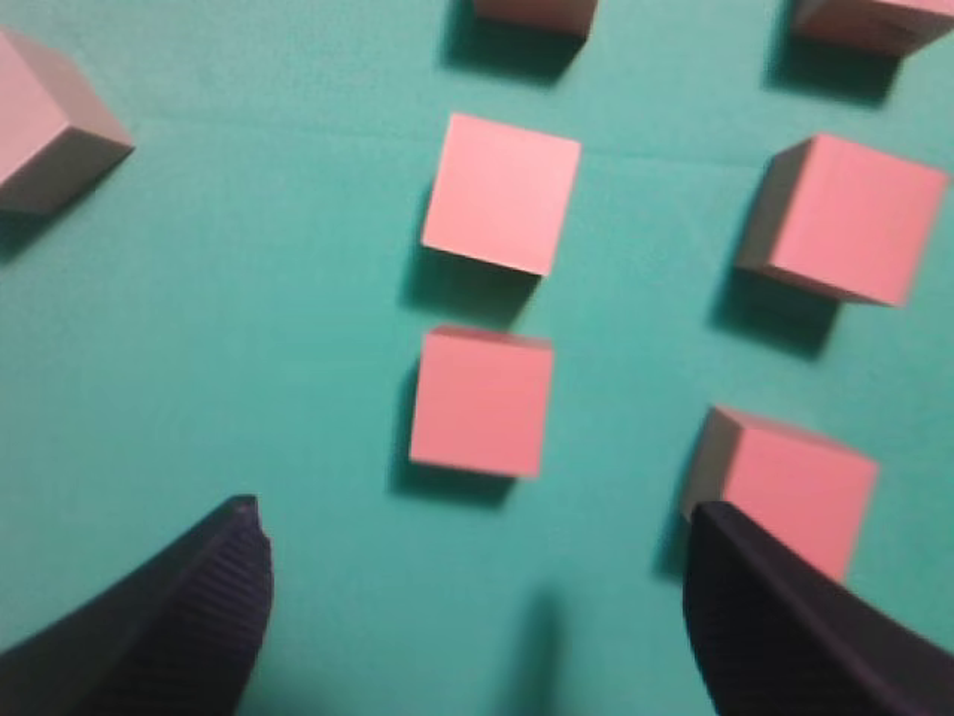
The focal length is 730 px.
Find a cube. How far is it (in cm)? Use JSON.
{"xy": [504, 178], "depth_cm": 16.2}
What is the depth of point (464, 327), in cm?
19.4
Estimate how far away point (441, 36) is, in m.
0.19
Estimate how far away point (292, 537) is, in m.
0.20
